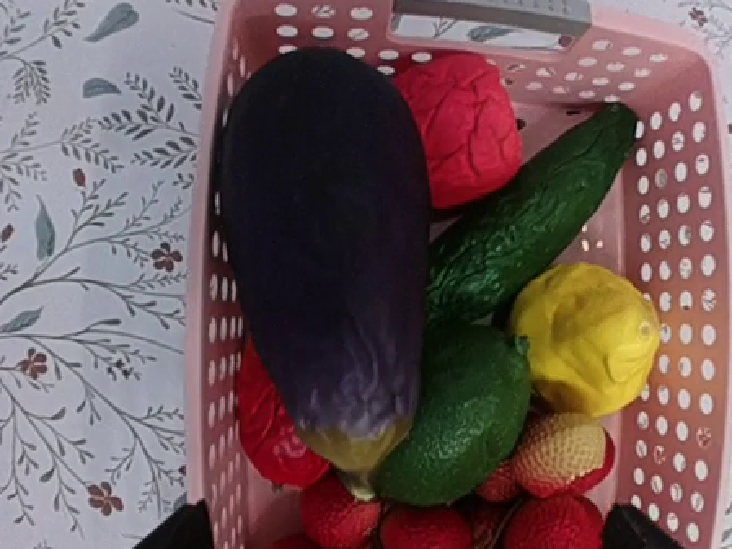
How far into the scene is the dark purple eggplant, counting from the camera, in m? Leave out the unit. 0.161
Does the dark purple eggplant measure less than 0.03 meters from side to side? no
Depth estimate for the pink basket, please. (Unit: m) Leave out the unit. 0.246
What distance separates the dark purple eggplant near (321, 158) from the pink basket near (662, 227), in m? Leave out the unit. 0.171
